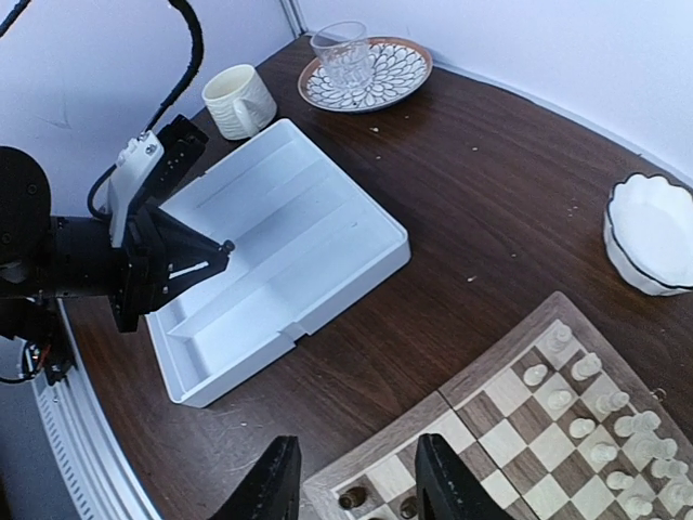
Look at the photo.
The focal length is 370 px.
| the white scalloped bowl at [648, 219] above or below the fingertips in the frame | Above. |
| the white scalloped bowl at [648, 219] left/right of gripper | Right. |
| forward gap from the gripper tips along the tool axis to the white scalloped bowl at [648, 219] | 0.246 m. |
